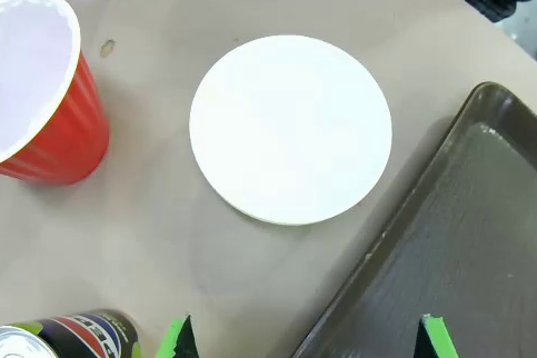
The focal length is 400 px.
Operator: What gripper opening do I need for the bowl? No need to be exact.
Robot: 11cm.
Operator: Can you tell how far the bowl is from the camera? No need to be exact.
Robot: 22cm.
